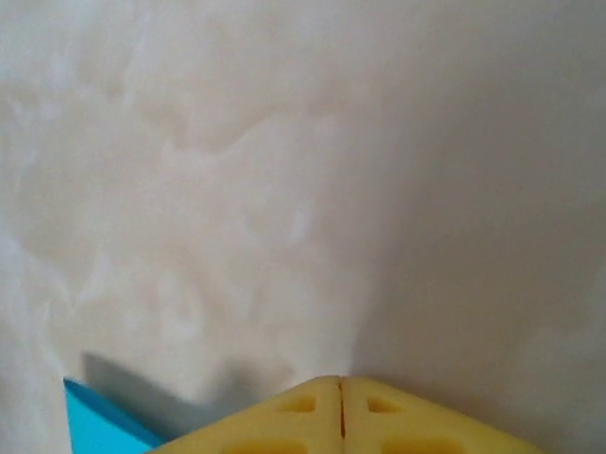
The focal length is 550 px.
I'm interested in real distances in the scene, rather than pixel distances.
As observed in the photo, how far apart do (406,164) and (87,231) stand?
92 millimetres

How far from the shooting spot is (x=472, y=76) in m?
0.073

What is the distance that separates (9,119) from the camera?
0.157m

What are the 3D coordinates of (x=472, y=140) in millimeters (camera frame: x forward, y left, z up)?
(75, -23, 12)

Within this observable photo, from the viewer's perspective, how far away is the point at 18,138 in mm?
155

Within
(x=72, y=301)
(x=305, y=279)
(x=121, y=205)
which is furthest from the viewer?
(x=72, y=301)

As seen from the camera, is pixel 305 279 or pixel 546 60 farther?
pixel 305 279

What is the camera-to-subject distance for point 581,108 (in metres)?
0.065

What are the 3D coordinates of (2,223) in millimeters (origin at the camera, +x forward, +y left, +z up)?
(171, 90, 1)

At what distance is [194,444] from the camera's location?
2.80 inches

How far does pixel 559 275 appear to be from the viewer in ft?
0.232

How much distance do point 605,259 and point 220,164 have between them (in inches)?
2.70

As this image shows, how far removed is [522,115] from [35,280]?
5.68 inches

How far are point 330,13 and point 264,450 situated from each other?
0.064 metres

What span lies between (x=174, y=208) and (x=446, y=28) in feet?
0.225

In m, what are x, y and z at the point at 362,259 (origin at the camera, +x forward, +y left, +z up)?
(0.090, -0.010, -0.005)

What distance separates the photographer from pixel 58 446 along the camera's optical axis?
0.174 m

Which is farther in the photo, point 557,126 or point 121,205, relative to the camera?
point 121,205

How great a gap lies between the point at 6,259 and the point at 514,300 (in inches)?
6.07

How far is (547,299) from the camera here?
0.072 metres

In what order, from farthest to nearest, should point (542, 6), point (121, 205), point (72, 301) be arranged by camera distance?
point (72, 301) → point (121, 205) → point (542, 6)

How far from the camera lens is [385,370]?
0.092m

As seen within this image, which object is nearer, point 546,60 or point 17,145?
point 546,60
